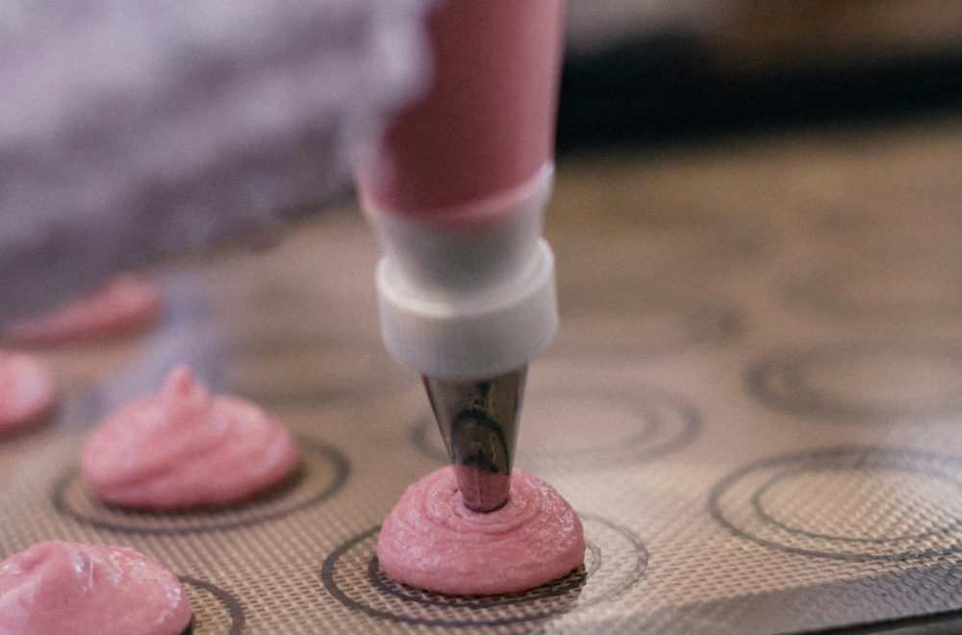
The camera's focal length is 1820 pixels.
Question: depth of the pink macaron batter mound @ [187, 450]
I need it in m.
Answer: 0.332 m

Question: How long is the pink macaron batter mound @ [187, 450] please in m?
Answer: 0.039 m

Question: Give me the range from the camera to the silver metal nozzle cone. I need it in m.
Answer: 0.266 m

